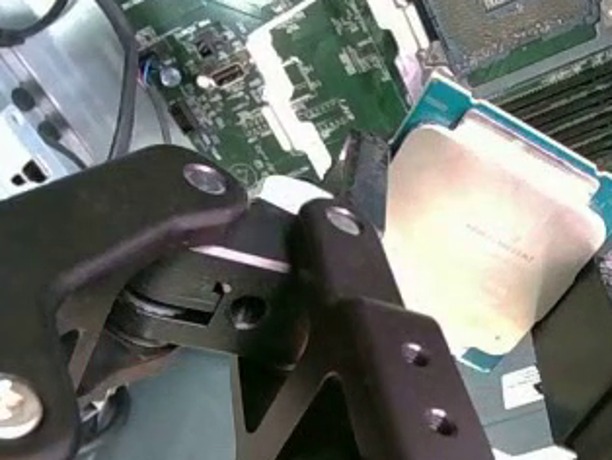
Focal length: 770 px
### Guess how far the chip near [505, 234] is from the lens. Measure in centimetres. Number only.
14.2

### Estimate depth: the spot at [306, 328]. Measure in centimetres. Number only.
10.4

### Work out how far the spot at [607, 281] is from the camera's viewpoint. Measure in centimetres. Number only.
13.6

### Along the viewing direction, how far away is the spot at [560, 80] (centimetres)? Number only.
29.8

